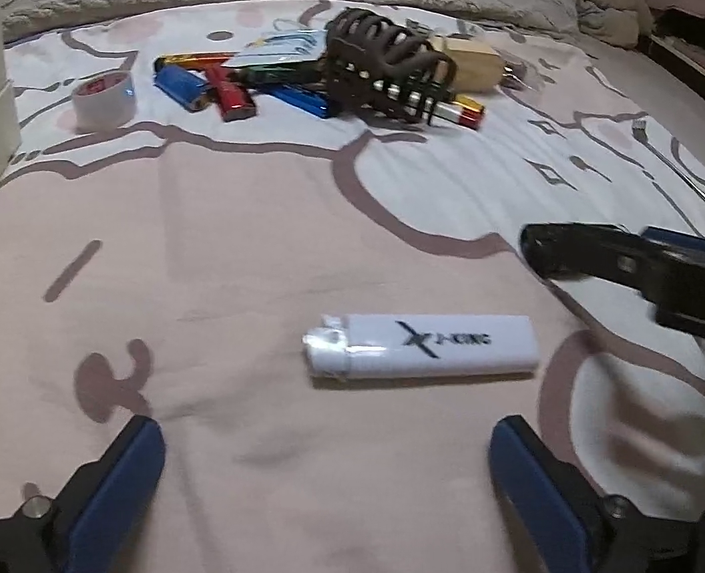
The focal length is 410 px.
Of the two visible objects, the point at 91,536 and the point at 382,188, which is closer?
the point at 91,536

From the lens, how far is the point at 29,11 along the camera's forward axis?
34.5 centimetres

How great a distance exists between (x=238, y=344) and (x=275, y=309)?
1.8 cm

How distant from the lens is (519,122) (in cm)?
28.8

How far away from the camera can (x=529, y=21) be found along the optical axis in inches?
24.88

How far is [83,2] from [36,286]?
53.9 cm

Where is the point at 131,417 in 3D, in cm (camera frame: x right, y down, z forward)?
(-6.4, 3.8, 10.3)

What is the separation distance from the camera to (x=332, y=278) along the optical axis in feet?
0.488

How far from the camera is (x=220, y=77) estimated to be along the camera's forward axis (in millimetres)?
251

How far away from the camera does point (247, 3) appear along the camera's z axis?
0.343 metres

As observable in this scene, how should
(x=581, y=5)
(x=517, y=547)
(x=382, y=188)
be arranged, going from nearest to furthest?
(x=517, y=547), (x=382, y=188), (x=581, y=5)

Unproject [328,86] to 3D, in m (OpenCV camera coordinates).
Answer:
(-0.013, -0.127, 0.239)

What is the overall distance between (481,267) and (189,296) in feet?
0.370

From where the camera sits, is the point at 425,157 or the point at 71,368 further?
the point at 425,157

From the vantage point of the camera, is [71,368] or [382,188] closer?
[71,368]

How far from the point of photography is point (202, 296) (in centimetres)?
13.6

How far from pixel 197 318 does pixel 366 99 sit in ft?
0.566

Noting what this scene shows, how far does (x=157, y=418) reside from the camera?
0.105 m

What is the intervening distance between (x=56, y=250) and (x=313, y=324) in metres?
0.116

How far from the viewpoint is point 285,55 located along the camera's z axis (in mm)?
252

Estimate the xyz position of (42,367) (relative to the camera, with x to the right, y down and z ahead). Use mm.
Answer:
(-103, 26, 106)

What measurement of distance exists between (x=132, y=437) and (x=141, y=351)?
0.124ft

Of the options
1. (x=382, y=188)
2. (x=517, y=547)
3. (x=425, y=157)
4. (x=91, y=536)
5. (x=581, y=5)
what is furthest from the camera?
(x=581, y=5)
